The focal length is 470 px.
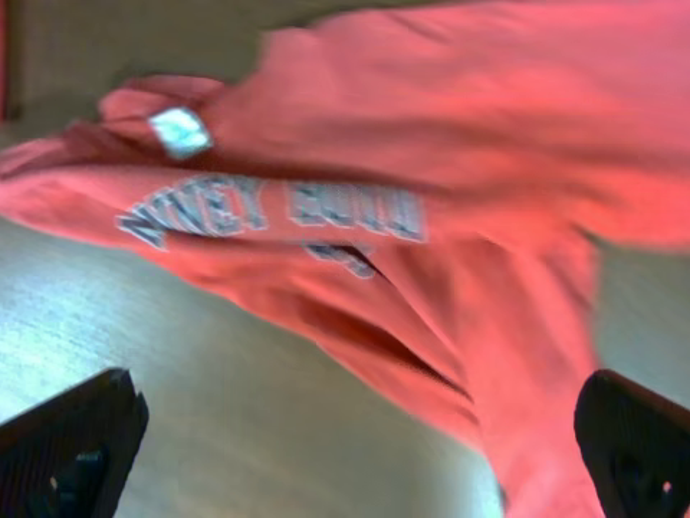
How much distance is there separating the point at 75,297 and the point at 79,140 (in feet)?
0.492

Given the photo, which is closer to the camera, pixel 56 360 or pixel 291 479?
pixel 291 479

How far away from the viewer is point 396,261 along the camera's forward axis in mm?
334

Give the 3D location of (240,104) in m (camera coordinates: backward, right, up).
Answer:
(-0.363, -0.081, 0.120)

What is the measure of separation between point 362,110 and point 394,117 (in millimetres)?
25

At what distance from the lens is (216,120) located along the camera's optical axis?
0.360m

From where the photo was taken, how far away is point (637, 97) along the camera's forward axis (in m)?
0.312

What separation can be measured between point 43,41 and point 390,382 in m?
0.407

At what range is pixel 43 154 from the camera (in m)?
0.364

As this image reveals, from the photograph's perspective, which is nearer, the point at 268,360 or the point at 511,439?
the point at 511,439

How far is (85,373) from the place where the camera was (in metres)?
0.441

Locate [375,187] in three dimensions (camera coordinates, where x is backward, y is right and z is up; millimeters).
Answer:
(-330, 22, 50)

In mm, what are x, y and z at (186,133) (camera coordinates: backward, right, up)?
(-358, -121, 96)

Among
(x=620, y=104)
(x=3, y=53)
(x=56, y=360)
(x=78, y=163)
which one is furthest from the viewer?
(x=56, y=360)

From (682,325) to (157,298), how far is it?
16.36 inches

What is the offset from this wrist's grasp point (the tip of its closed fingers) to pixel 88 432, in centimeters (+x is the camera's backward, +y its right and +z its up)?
(1.6, -4.6, 0.5)

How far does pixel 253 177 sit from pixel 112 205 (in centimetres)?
11.6

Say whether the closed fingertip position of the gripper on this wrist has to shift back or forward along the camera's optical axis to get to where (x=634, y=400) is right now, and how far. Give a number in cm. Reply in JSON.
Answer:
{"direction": "back", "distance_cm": 1.7}

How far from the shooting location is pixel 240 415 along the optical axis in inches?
16.21

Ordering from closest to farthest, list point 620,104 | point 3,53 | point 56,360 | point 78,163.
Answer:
1. point 620,104
2. point 78,163
3. point 3,53
4. point 56,360

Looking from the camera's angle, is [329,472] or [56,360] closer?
[329,472]

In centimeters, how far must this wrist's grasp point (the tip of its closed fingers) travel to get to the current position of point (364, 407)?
30.5

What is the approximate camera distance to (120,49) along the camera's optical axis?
15.23 inches

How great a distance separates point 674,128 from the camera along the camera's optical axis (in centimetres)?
31.0

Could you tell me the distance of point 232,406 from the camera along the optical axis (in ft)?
1.352

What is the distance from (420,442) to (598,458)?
314 millimetres

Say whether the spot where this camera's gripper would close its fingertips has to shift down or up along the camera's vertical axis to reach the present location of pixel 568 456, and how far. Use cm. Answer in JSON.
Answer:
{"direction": "down", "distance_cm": 10.0}
